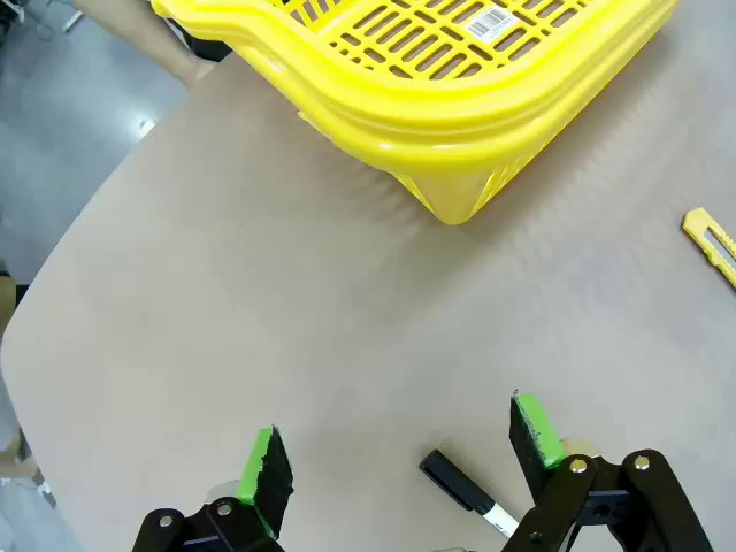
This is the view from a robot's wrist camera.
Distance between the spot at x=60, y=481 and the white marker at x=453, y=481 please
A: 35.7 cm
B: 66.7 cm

A

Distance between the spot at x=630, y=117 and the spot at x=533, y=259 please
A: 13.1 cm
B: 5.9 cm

A

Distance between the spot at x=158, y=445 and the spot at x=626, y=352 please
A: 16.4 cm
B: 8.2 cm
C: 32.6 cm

C

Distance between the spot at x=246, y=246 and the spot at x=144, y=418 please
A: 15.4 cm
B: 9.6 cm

A

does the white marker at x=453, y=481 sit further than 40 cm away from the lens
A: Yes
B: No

B

